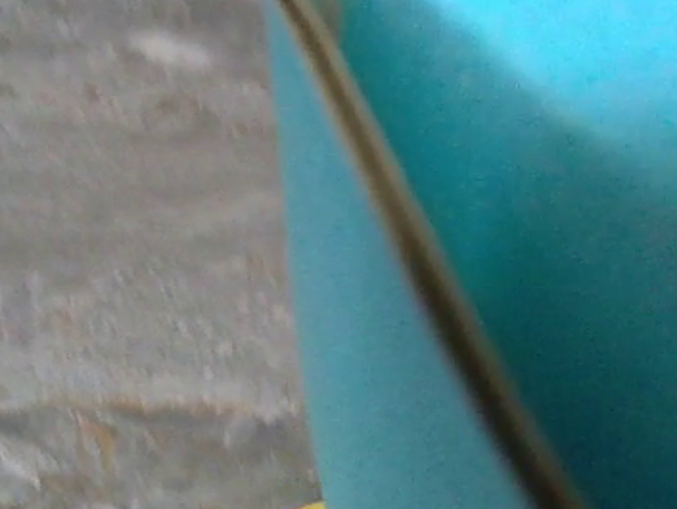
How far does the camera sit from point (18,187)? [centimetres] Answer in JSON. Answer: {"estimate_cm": 27.4}
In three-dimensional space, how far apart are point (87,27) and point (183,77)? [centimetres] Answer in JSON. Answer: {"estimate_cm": 4.3}
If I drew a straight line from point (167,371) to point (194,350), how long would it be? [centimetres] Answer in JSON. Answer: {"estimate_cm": 1.1}
